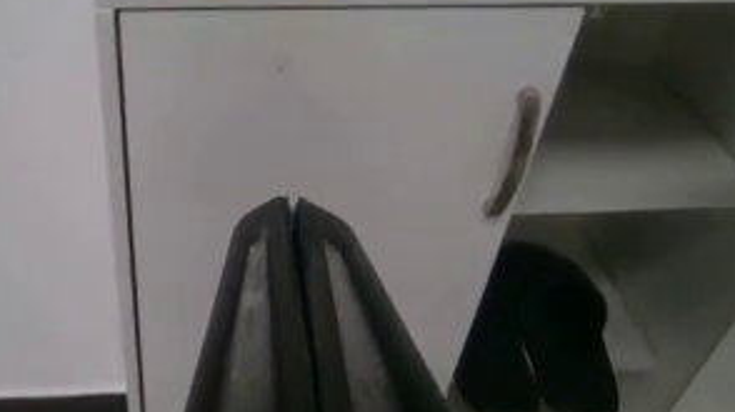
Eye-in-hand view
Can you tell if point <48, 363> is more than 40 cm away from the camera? Yes
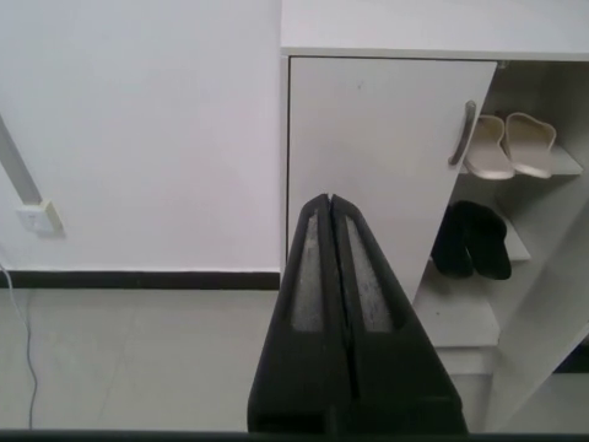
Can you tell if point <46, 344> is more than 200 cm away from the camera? No
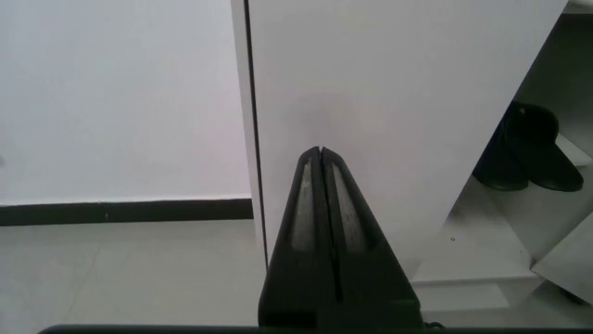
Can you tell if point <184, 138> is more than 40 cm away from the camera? Yes
